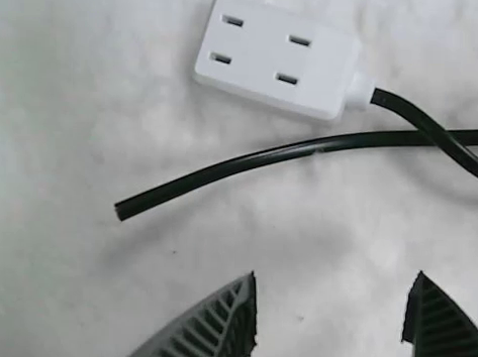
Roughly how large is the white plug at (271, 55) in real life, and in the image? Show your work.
True size ≈ 5.5 cm
Endpoints: (205, 34), (373, 88)
Size in the image = sqrt((373 - 205)^2 + (88 - 34)^2) = 176 px
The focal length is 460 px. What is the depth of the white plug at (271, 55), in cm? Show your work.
Distance from the camera = focal length * true size / size in the image = 460 * 5.5 / 176 = 14.4 cm
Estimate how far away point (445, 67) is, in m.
0.15
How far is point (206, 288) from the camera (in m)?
0.16
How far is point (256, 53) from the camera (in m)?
0.14
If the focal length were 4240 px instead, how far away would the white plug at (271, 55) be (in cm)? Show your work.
Distance from the camera = focal length * true size / size in the image = 4240 * 5.5 / 176 = 132.5 cm
